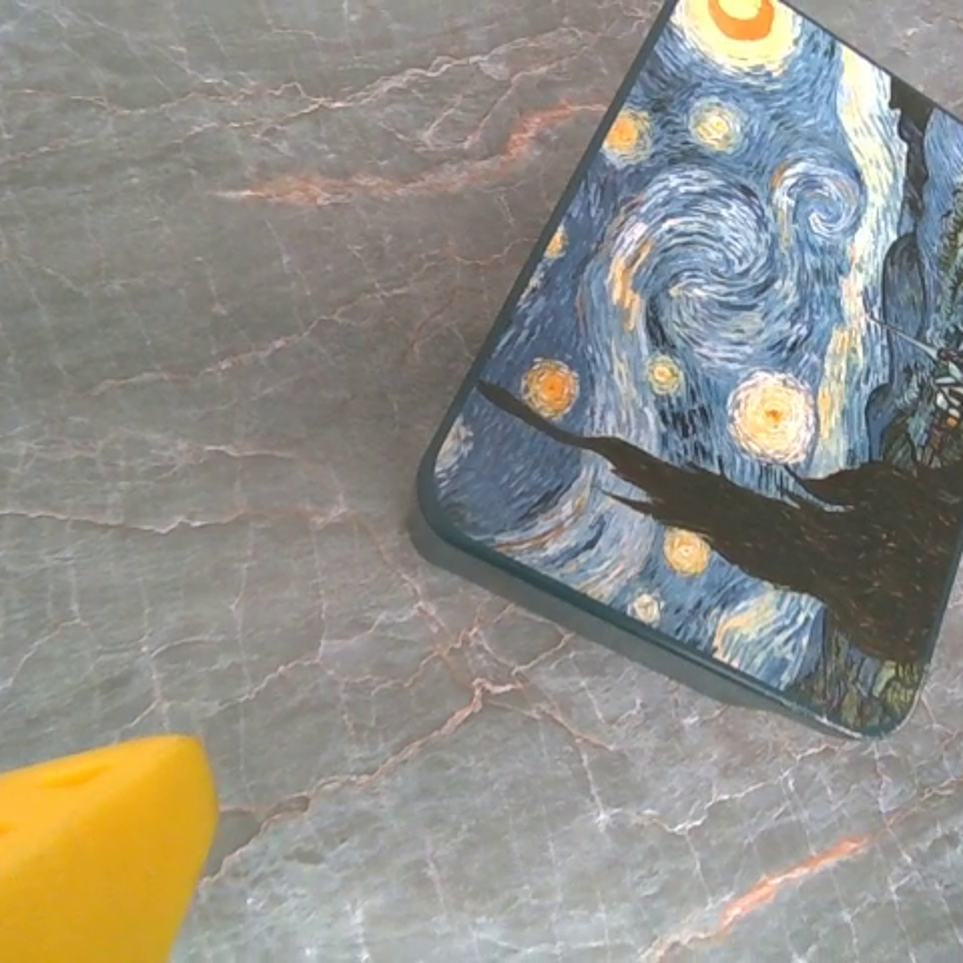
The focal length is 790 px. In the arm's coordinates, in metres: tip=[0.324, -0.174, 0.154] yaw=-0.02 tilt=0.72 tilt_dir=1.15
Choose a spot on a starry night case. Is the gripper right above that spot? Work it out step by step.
Starry night case: pixel (745, 362)
Going straight down, the gripper lands at: (448, 702)
Offset right in the picture ≈ 0.058 m
Offset up in the picture ≈ 0.082 m
Picture right, in the arm's axes = (cos(yaw), sin(yaw)) = (cos(-0.02), sin(-0.02)) = (1.000, -0.020)
Picture up, in the arm's axes = (-sin(yaw), cos(yaw)) = (0.020, 1.000)
Move = offset right × picture right + offset up × picture up = 0.058 × (1.000, -0.020) + 0.082 × (0.020, 1.000) = (0.060, 0.081) m
Target = tip + move = (0.324, -0.174) + (0.060, 0.081) = (0.384, -0.093) m
Length of the move = √(0.060² + 0.081²) = 0.101 m
Lined up (within 0.02 m)? 0.101 ≥ 0.02, so no
